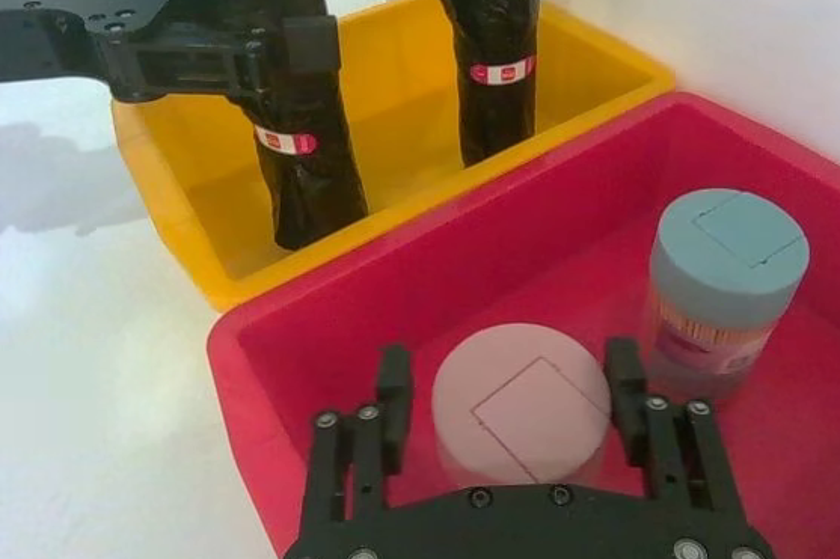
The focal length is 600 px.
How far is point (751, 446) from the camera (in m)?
0.228
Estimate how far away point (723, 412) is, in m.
0.238
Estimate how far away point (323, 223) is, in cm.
29.0
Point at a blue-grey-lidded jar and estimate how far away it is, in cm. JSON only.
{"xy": [729, 261], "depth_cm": 19.3}
